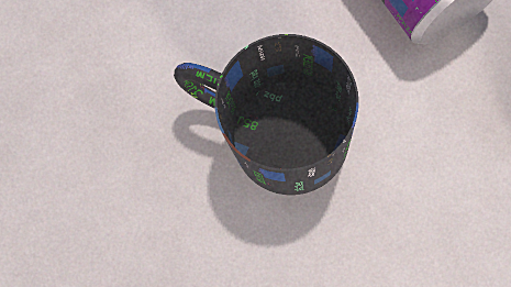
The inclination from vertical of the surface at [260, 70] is 0°.
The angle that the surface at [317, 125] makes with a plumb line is 90°.
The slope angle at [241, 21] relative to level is 0°.
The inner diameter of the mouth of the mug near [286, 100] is 74 millimetres.
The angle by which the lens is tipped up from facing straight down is 15°.
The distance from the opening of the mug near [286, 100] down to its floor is 70 millimetres.
